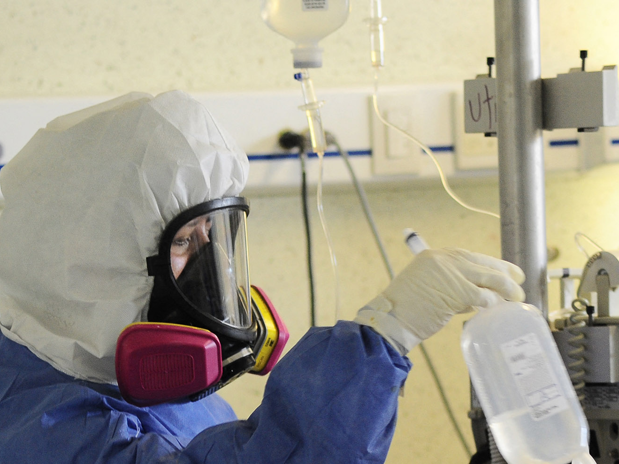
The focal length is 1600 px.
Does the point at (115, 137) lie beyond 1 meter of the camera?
yes
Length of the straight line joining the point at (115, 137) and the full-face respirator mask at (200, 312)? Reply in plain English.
0.21 meters
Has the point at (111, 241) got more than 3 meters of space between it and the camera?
no
